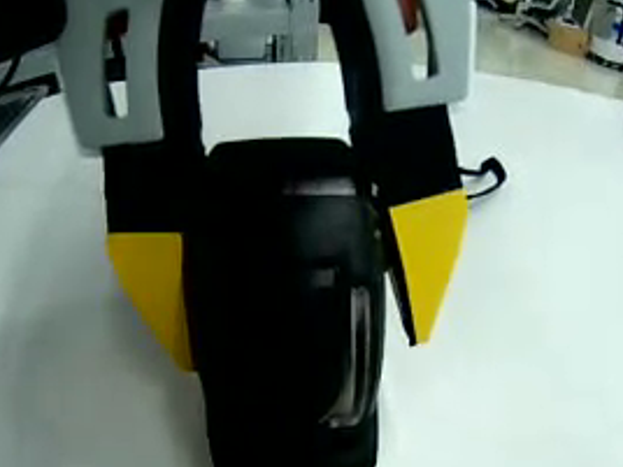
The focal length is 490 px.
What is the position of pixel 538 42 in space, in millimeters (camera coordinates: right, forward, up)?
(2023, 3995, 1873)

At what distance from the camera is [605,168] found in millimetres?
328

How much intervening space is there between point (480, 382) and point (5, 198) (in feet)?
0.943

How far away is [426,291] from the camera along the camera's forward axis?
0.129 m

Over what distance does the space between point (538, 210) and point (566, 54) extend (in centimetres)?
447.5

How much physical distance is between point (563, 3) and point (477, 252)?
17.000 feet

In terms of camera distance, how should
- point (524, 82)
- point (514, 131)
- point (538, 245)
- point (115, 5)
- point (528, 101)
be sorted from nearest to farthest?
point (115, 5) < point (538, 245) < point (514, 131) < point (528, 101) < point (524, 82)

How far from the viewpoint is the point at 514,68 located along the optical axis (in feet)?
10.346

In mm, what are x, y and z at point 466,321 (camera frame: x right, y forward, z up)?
(63, 192, -34)

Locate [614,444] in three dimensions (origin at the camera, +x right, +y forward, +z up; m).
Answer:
(0.114, 0.145, -0.070)

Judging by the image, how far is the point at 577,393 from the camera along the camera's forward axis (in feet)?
0.539

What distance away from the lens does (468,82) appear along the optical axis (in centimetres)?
11.3

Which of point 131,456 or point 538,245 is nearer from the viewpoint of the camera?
point 131,456

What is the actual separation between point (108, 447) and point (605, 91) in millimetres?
3939

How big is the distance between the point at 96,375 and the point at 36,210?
142 millimetres

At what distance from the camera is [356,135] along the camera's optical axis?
0.388ft

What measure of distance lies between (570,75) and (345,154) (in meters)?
3.923

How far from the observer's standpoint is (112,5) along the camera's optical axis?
10.4 centimetres

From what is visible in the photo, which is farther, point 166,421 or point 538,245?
point 538,245

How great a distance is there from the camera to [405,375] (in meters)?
0.169

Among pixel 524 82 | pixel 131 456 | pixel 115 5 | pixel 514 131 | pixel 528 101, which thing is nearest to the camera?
pixel 115 5

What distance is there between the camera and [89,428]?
14.6 centimetres
